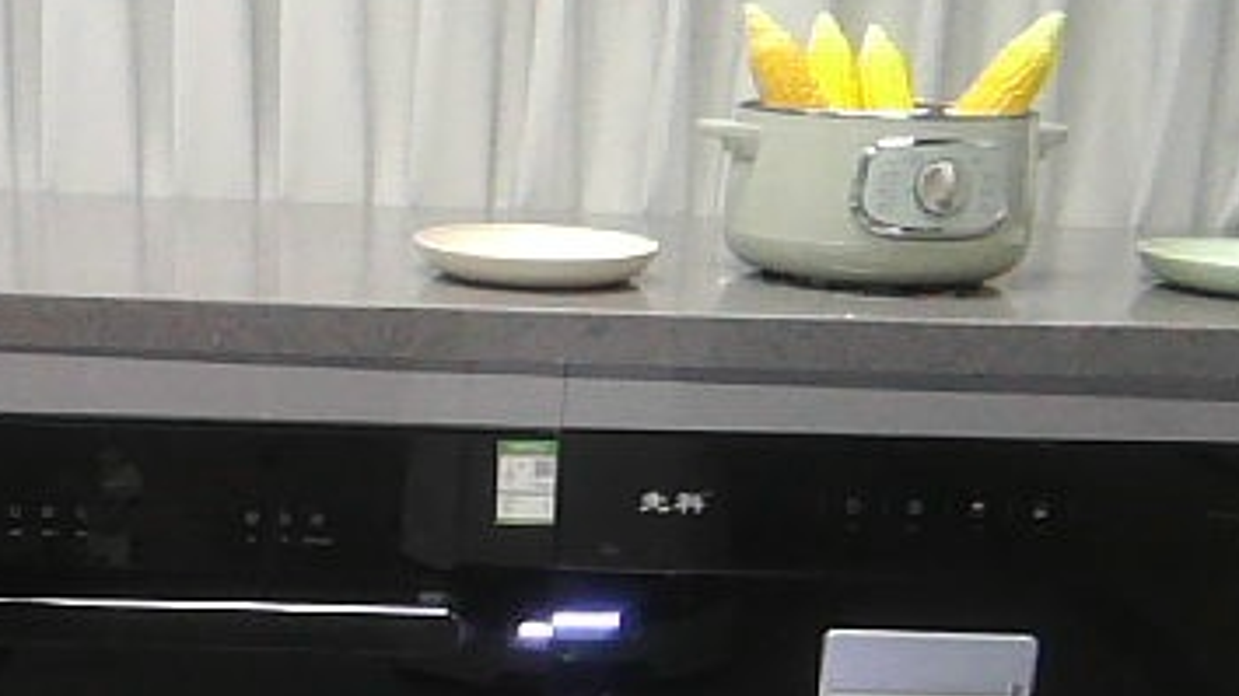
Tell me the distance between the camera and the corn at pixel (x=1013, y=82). about 1.35m
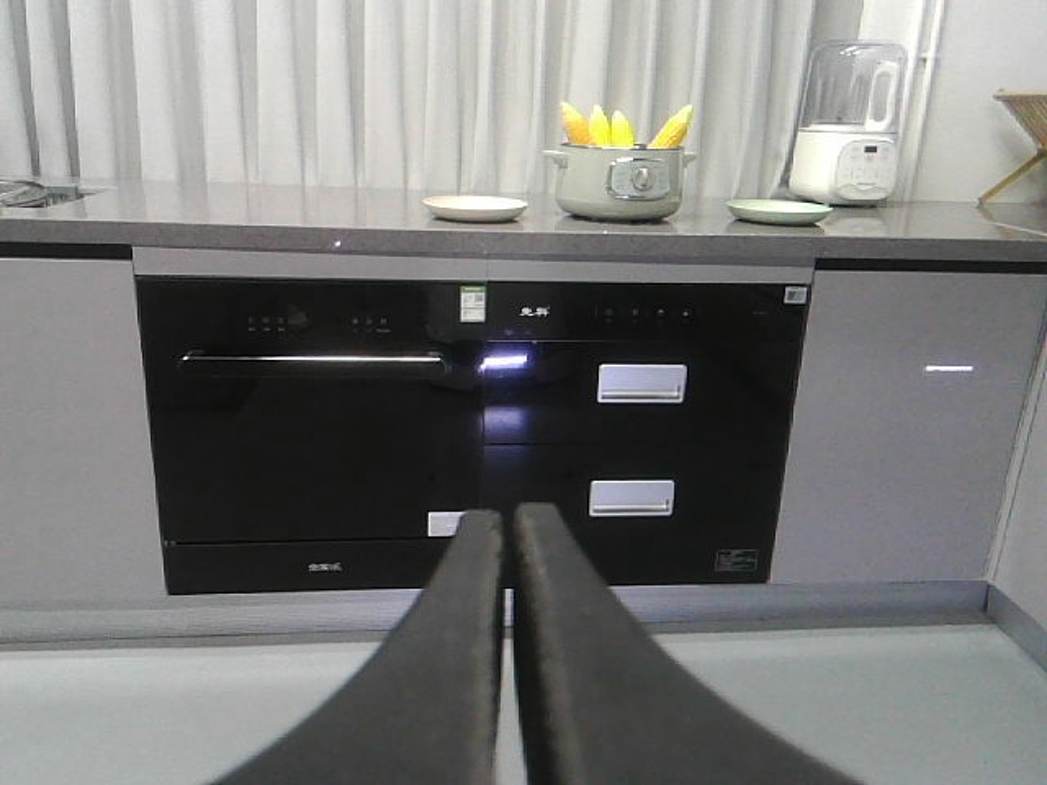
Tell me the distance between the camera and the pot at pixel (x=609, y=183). about 1.45m
